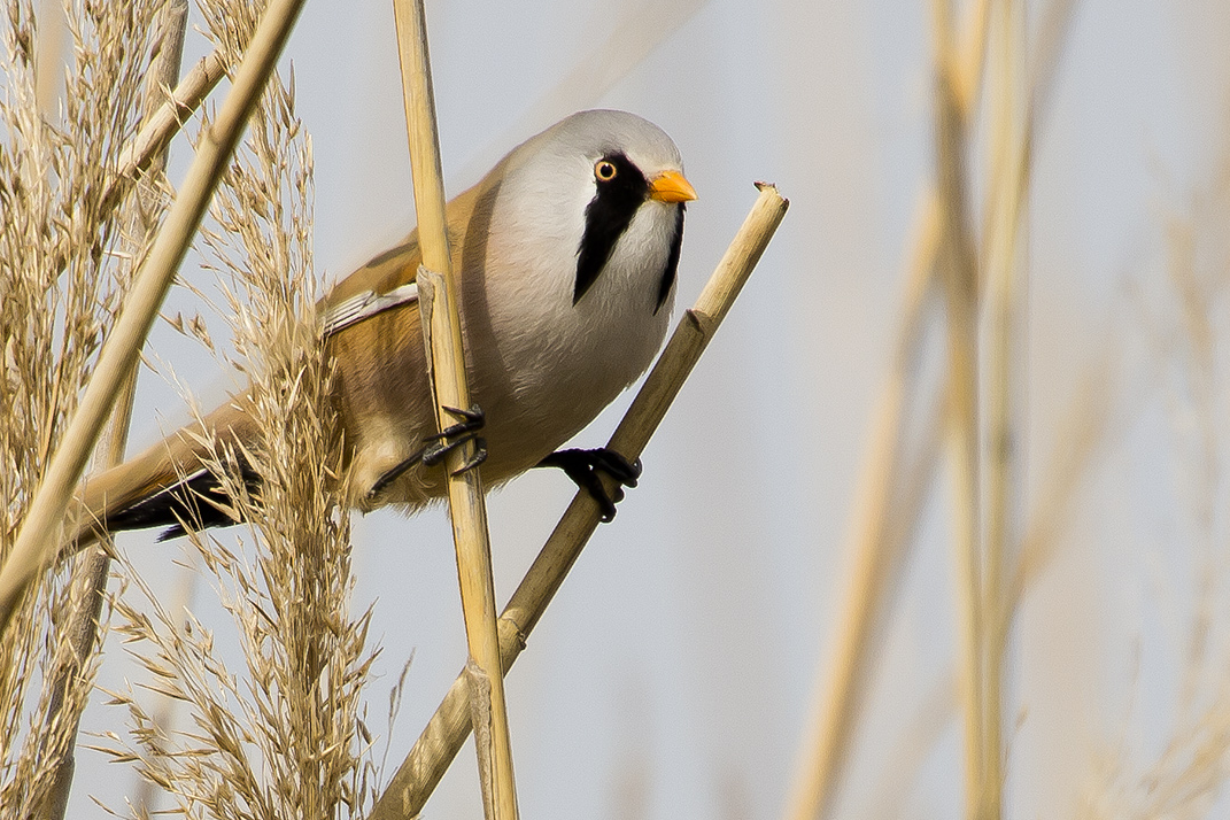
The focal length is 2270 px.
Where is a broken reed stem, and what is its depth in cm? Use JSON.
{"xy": [583, 505], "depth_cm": 34.1}
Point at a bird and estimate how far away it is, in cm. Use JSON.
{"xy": [517, 340], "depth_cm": 38.5}
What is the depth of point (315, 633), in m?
0.285
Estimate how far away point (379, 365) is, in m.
0.394
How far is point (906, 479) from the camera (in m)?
0.401
